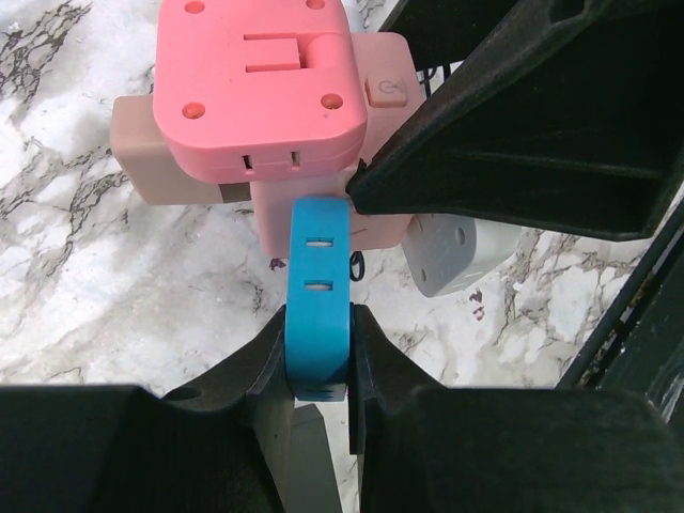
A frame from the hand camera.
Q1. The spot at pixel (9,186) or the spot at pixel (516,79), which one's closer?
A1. spot at pixel (516,79)

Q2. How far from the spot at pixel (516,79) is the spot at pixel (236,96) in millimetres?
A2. 69

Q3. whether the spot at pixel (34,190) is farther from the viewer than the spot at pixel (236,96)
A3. Yes.

